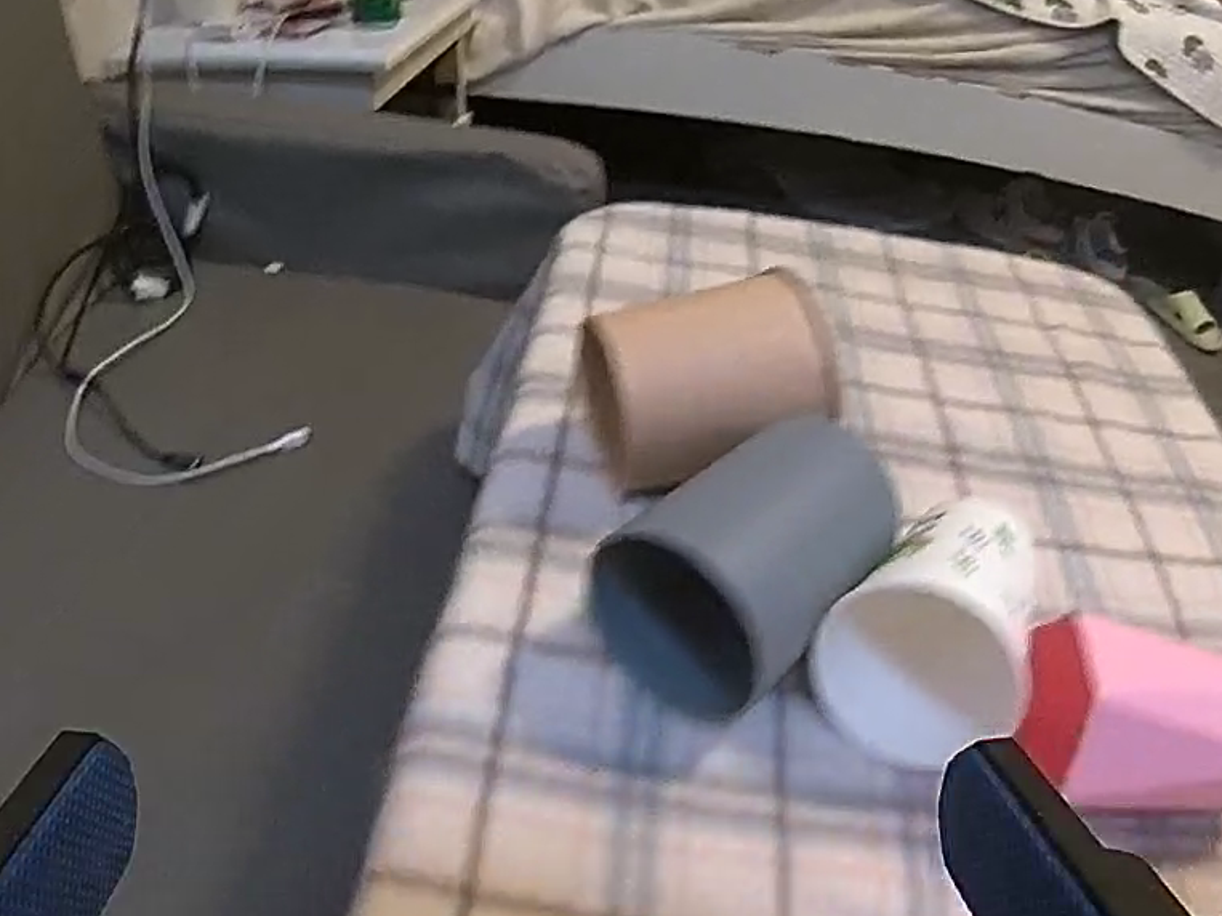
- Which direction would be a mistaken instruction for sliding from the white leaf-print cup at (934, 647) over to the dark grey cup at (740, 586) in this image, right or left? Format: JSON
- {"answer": "right"}
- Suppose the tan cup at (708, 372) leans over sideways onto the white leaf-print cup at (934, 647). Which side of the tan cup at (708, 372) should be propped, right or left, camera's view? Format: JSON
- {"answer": "right"}
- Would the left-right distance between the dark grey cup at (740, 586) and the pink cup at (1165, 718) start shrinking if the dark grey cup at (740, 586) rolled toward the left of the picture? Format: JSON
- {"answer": "no"}
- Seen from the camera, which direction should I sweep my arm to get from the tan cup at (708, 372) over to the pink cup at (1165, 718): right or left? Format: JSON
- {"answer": "right"}
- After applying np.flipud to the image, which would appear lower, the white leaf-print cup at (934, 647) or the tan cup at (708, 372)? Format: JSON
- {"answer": "the tan cup"}
